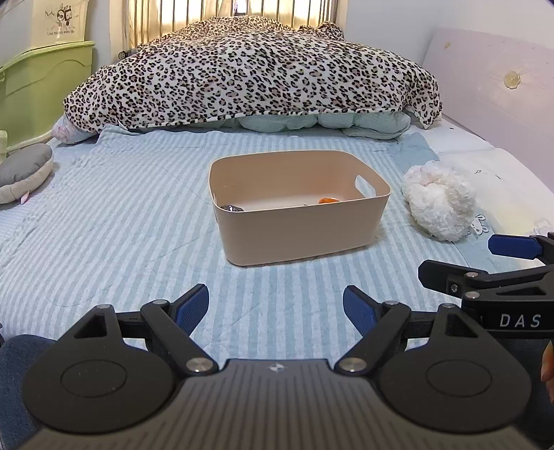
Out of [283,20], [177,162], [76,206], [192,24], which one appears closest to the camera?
[76,206]

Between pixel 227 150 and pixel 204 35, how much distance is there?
103.3cm

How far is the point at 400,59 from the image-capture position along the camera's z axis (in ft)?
2.513

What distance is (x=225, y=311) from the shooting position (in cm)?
35.2

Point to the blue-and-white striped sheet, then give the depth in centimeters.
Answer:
[112, 236], 44.6 centimeters

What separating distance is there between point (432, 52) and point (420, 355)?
179.0 cm

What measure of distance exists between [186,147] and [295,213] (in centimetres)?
58.8

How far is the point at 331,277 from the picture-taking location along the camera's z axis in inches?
16.24

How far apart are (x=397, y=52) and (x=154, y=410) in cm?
179.4

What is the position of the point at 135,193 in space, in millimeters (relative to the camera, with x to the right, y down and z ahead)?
(-339, -75, 559)

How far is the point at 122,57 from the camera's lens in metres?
1.194

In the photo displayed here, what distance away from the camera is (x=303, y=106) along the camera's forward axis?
2.777 ft

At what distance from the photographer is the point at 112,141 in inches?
31.84

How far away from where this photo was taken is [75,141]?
81.4cm

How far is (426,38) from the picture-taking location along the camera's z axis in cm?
112.9

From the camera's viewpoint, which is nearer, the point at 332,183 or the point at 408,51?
the point at 332,183

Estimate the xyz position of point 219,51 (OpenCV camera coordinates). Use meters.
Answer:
(-0.208, -0.623, 0.772)

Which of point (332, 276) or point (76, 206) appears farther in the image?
point (76, 206)
